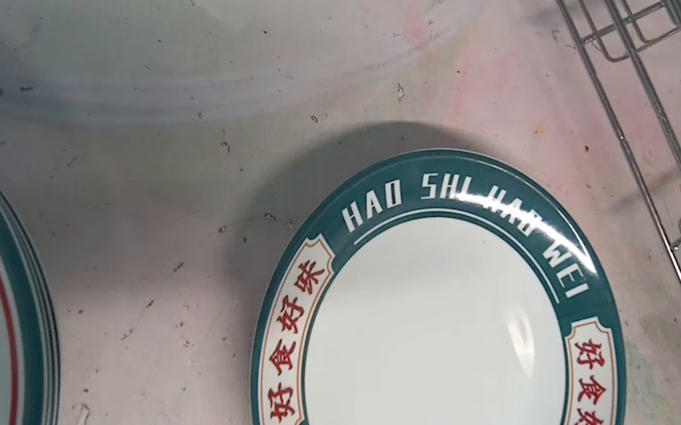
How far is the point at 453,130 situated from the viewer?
250 millimetres

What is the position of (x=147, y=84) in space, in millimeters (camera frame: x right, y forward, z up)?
(-80, 204, 48)

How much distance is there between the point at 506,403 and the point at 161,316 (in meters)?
0.167

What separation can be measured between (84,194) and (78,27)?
0.208 ft

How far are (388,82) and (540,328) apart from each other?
0.136 meters

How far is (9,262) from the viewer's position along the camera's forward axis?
5.37 inches

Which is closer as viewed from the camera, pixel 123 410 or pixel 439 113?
pixel 123 410

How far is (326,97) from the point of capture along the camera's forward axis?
0.230m

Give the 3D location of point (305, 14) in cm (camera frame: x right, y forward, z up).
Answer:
(-1.7, 23.3, 8.6)

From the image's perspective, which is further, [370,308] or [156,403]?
[370,308]

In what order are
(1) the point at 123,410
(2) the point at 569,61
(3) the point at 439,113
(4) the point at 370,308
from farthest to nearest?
(2) the point at 569,61 > (3) the point at 439,113 > (4) the point at 370,308 > (1) the point at 123,410

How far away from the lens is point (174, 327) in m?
0.192

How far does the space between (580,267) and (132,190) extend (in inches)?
8.08

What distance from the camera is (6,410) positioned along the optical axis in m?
0.134

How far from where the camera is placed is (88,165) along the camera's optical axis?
19.2cm

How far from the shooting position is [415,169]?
0.211 metres

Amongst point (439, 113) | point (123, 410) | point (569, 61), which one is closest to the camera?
point (123, 410)

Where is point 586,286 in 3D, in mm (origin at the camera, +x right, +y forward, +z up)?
(119, 234, -35)

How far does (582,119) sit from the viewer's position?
280 millimetres

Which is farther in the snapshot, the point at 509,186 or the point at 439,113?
the point at 439,113

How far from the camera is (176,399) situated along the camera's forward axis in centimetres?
18.8

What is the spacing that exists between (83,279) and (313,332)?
0.306ft
